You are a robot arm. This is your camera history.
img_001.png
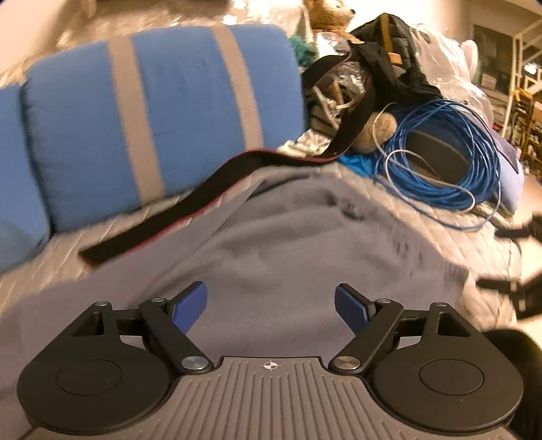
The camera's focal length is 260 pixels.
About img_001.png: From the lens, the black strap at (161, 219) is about 37.9 centimetres away.
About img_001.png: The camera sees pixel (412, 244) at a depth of 31.2 centimetres.
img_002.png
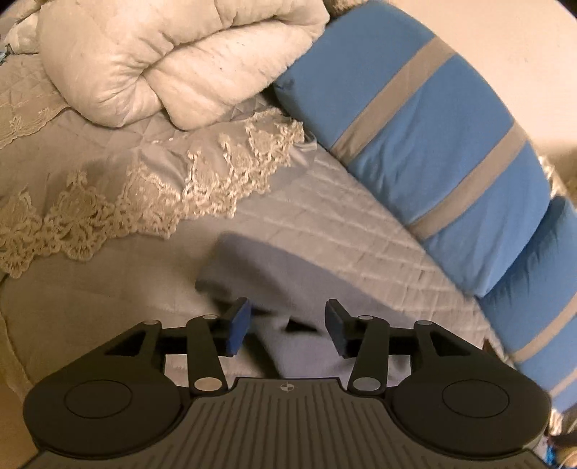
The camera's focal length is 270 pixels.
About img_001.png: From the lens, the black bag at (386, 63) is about 54.8 centimetres away.
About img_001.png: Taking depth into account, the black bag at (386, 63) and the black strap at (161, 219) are 65.8 centimetres apart.
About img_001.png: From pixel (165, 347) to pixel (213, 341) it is 16.5 centimetres.
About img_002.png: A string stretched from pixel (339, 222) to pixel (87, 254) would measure 32.0 centimetres.
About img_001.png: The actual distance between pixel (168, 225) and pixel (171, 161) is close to 11.7 centimetres.
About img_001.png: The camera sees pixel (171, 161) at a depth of 41.2 centimetres.
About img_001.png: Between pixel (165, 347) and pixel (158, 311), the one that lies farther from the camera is pixel (158, 311).
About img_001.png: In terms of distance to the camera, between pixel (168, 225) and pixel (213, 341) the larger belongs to pixel (168, 225).
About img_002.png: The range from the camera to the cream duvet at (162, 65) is 26.0 centimetres.
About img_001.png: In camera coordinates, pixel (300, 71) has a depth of 55.7 centimetres.
